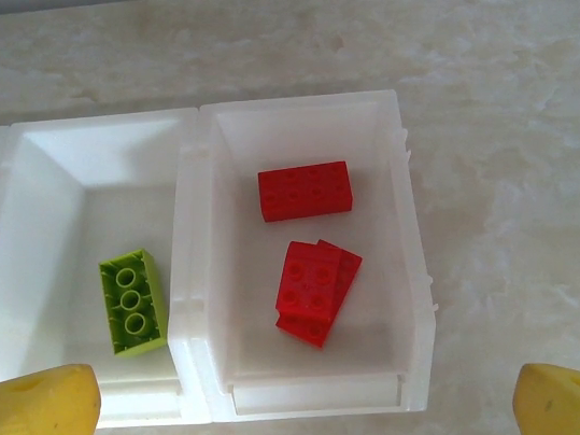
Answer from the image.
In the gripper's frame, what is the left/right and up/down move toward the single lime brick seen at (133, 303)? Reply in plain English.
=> Go 11 cm to the left and 10 cm down.
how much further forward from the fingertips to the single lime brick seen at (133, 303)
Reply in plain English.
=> 16 cm forward.
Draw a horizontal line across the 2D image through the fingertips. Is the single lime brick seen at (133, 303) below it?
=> No.
